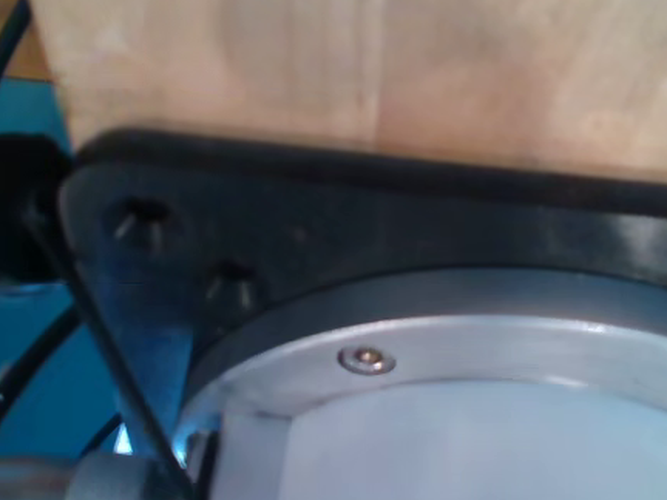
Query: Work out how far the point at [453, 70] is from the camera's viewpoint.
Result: 11.9 cm
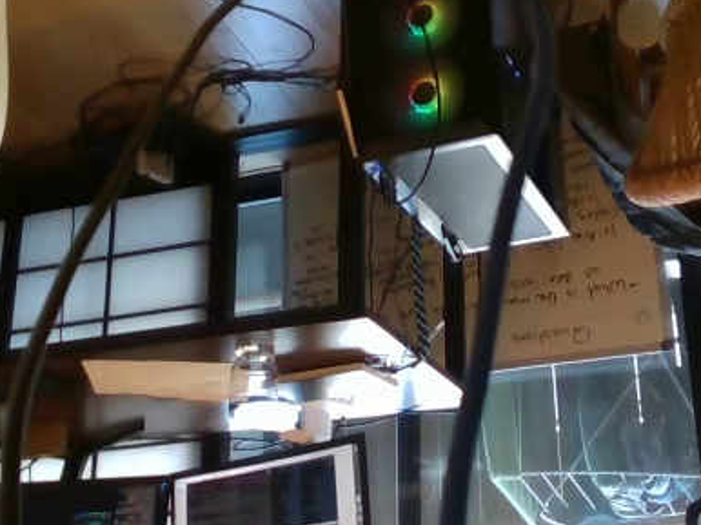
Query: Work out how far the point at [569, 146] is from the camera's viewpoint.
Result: 244.0 cm
